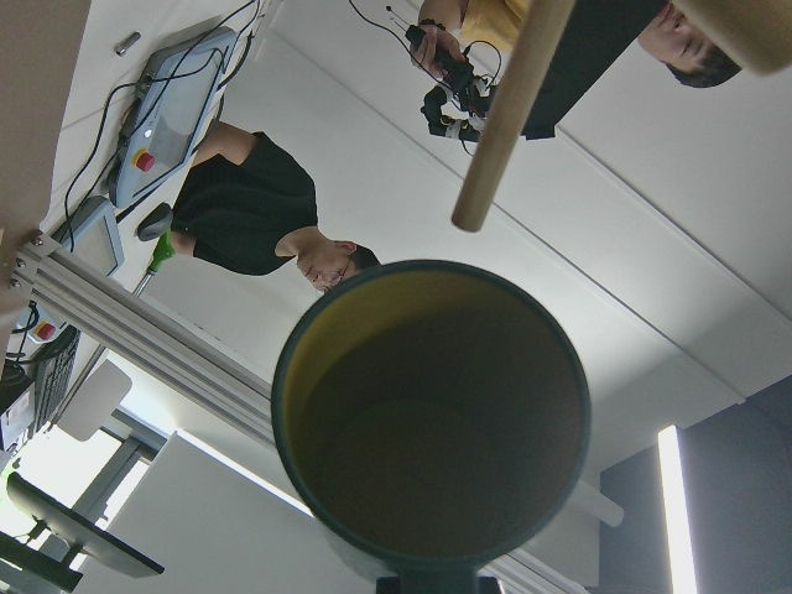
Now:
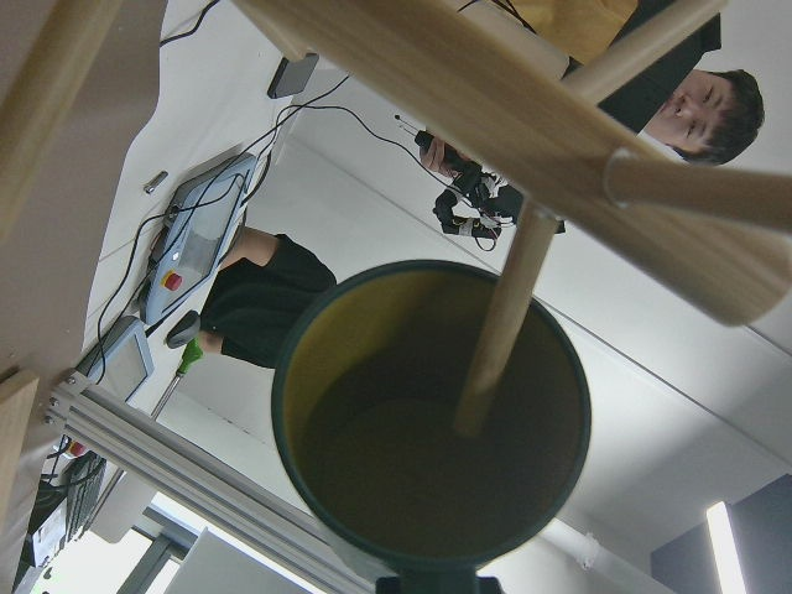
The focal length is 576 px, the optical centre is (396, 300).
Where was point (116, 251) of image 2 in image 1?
[84, 120]
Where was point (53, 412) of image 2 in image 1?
[19, 275]
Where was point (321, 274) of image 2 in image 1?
[299, 176]
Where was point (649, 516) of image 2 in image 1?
[603, 437]
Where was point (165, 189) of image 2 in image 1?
[137, 56]
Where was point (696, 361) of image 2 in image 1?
[664, 292]
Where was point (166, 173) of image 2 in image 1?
[139, 35]
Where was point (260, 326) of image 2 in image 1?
[234, 228]
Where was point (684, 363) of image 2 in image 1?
[653, 292]
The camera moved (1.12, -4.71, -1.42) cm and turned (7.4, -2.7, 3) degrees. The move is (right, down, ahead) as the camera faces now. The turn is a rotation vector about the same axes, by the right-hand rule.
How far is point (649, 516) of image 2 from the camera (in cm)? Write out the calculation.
Match in image 1: (603, 437)
Lens distortion: small
With the camera's turn undone = (603, 437) rotated by (-7.4, 2.7, -3) degrees = (653, 509)
Parallax in y = 509 − 516 = -7 px, too small to triangulate
Depth by eye ≈ 304.9 cm
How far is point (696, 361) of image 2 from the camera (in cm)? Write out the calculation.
Match in image 1: (664, 292)
Lens distortion: small
With the camera's turn undone = (664, 292) rotated by (-7.4, 2.7, -3) degrees = (700, 352)
Parallax in y = 352 − 361 = -9 px, too small to triangulate
Depth by eye ≈ 255.1 cm
